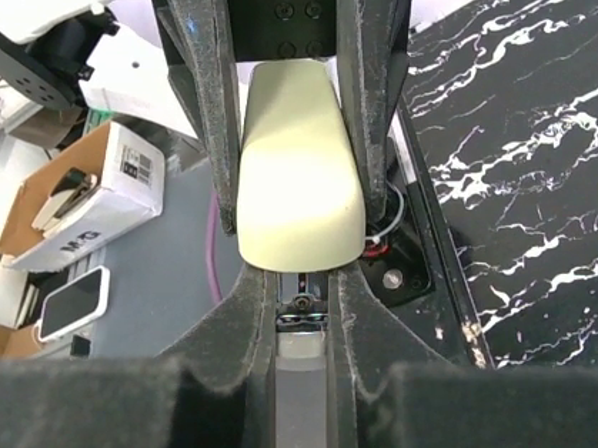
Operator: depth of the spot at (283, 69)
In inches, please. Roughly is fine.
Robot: 7 in.
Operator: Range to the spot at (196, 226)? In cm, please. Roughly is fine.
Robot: 77 cm.
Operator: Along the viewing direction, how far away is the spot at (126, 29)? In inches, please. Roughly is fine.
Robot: 18 in.
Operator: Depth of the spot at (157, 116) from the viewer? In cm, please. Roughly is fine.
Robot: 49 cm.
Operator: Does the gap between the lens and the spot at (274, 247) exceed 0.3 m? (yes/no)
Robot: No.
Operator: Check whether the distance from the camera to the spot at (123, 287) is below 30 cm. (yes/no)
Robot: No.
